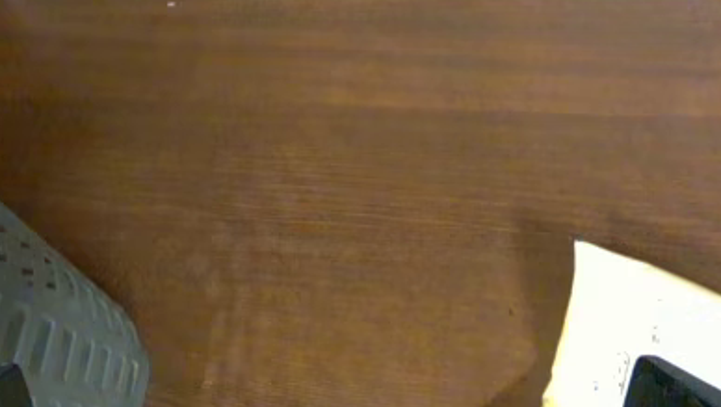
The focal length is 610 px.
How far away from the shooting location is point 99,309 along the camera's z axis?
346 mm

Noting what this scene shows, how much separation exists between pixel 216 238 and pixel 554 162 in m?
0.267

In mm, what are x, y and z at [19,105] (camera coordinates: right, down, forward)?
(-328, -95, 560)

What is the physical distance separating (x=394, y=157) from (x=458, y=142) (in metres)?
0.051

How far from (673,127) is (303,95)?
292 mm

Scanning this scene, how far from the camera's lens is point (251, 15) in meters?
0.562

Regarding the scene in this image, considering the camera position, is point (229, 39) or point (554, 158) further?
point (229, 39)

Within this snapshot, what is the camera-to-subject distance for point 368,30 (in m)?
0.535

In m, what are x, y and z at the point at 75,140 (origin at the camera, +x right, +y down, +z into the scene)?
(-0.259, -0.057, 0.533)

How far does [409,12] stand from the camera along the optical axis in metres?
0.537

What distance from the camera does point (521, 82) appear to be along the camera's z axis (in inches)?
19.38

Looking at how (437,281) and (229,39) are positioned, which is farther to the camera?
(229,39)

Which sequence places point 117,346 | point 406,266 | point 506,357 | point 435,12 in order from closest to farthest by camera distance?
point 117,346
point 506,357
point 406,266
point 435,12

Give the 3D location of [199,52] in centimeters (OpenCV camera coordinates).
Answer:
(-15.1, -14.1, 55.4)

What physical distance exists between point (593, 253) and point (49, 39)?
0.541 m

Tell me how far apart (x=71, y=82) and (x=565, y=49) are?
45.0 cm

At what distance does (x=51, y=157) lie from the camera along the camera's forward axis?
0.529 metres

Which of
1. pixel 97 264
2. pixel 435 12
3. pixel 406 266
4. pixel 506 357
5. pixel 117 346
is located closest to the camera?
pixel 117 346

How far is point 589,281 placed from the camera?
15.04 inches

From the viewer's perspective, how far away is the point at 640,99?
0.471 m

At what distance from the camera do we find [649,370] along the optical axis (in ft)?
0.302

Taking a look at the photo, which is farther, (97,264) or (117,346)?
(97,264)

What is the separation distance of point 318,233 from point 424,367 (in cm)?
12.6
